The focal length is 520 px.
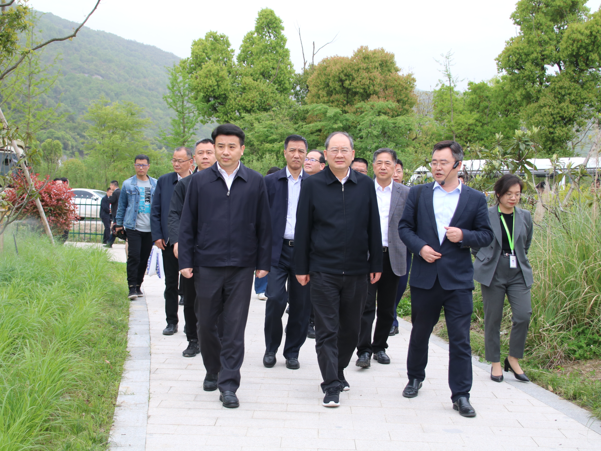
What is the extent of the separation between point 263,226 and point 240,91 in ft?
100

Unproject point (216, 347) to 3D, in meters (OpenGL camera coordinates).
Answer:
(-0.72, -1.04, -4.42)

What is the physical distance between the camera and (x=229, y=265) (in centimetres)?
426

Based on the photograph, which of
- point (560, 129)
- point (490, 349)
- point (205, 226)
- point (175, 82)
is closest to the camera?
point (205, 226)

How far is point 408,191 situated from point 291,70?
1224 inches

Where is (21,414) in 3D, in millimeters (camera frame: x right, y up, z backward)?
(-1722, -1164, -3171)

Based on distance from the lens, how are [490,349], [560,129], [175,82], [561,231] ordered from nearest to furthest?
[490,349]
[561,231]
[560,129]
[175,82]

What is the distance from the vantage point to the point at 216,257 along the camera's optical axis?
427 centimetres

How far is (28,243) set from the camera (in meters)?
9.07

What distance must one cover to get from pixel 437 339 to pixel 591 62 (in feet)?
80.5

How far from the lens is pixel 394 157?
19.0ft

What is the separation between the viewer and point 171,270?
634 centimetres

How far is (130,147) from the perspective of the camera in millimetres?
36037

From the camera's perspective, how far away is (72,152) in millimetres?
63533

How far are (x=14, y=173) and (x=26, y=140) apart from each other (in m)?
3.11

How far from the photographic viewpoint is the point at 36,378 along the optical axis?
3.57 m

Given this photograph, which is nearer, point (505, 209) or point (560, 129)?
point (505, 209)

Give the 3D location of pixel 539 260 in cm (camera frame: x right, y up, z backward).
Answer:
(281, -42, -613)

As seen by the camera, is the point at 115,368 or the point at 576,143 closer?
the point at 115,368

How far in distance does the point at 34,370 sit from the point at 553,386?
4.40 m

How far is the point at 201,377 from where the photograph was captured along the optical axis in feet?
15.8

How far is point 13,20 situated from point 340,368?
611 centimetres

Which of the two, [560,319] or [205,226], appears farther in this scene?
[560,319]
